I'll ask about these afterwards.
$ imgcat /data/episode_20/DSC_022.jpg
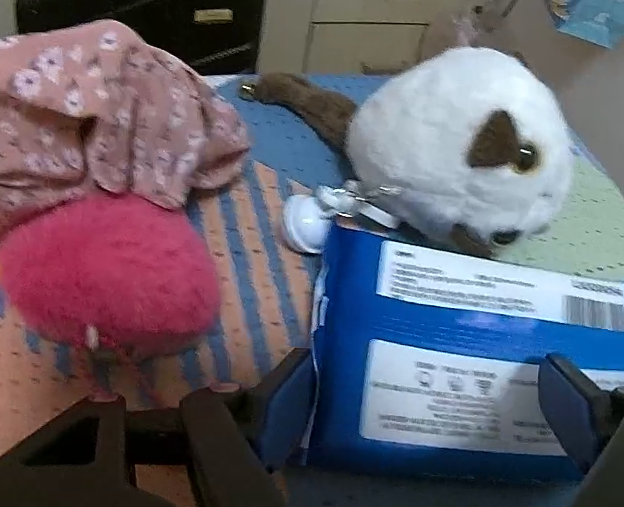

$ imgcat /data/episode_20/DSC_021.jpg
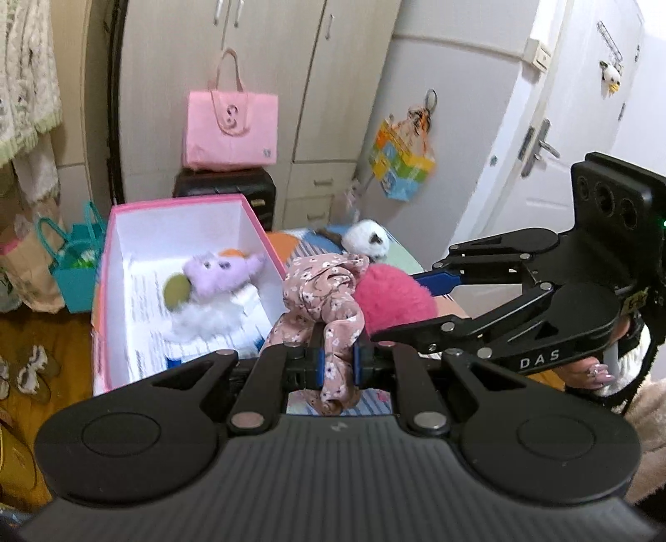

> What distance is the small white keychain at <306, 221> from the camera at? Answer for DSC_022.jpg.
About 18.9 cm.
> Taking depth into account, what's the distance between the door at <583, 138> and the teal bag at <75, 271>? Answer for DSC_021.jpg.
About 191.2 cm.
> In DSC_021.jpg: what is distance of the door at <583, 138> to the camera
About 91.2 cm.
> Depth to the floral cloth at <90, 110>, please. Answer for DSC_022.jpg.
About 12.7 cm.
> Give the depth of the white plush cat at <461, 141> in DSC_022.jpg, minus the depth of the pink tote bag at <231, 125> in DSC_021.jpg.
-76.2 cm.
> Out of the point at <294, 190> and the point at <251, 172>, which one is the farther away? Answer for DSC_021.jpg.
The point at <294, 190>.
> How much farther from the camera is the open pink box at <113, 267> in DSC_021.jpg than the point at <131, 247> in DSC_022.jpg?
16.5 cm.
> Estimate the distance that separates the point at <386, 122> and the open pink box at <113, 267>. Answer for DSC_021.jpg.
About 106.6 cm.
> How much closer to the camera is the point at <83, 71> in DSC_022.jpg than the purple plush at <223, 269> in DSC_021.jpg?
23.5 cm.
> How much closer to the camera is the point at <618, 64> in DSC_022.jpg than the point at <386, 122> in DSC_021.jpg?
41.7 cm.
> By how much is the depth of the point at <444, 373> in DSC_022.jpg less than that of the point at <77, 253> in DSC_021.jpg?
65.5 cm.
